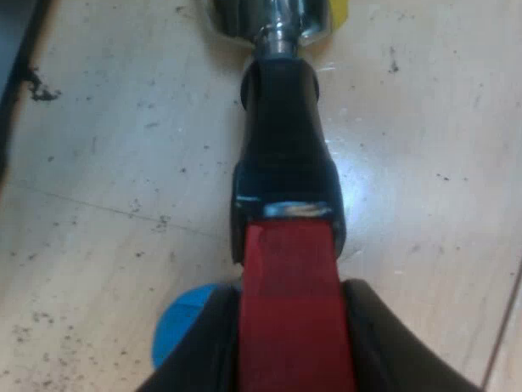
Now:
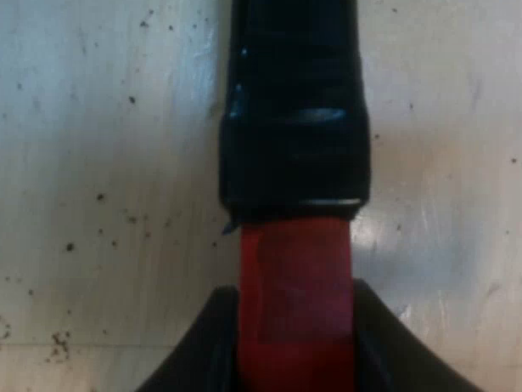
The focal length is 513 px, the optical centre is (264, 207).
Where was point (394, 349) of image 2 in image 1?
on the gripper
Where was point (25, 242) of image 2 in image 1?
[161, 163]
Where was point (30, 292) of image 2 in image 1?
[157, 190]
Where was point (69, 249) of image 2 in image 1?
[182, 172]
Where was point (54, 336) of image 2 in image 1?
[162, 217]
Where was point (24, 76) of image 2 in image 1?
[184, 82]
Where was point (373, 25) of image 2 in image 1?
[364, 90]
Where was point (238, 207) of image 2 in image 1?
moved
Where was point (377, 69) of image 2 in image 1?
[363, 112]
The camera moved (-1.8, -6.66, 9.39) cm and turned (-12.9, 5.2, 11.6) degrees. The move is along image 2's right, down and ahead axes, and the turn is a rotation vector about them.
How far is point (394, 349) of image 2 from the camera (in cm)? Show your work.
Same point in image 1: it moves with the camera, so can't triangulate
Depth: about 8.7 cm
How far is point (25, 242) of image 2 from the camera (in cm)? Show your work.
Same point in image 1: (161, 163)
Lens distortion: small
Without the rotation = (161, 163) rotated by (12.9, -5.2, -11.6) degrees = (87, 69)
Disparity in y = 69 - 242 = -173 px
Pixels from centre = 69 - 207 = -138 px
Depth = (focal length * move down - pixels from centre * move ahead) / disparity = (513 * (-6.66) - (-138) * 9.39) / (-173) = (-3416.58 - (-1295.82)) / (-173) = -2120.76 / (-173) = 12.3 cm
